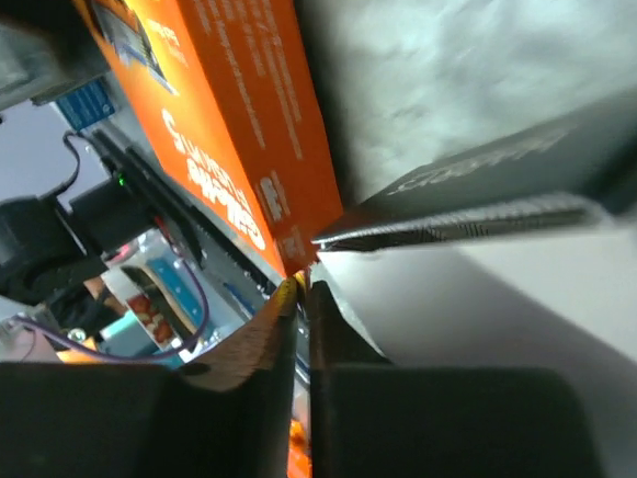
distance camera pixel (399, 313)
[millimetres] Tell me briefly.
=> The depth of pixel (399, 313) is 74 millimetres.
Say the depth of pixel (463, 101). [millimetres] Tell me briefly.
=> Pixel (463, 101) appears at a camera distance of 76 millimetres.
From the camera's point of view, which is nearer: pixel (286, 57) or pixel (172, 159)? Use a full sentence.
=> Comparing pixel (286, 57) and pixel (172, 159), the smaller distance from the camera belongs to pixel (286, 57).
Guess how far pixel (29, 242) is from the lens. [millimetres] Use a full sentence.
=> The distance between the camera and pixel (29, 242) comes out to 356 millimetres.
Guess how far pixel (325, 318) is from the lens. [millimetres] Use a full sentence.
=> The estimated depth of pixel (325, 318) from the camera is 104 millimetres.
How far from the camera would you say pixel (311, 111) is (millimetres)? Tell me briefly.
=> Pixel (311, 111) has a depth from the camera of 104 millimetres.
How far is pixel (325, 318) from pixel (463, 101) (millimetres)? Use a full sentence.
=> Measured point to point, pixel (325, 318) and pixel (463, 101) are 57 millimetres apart.
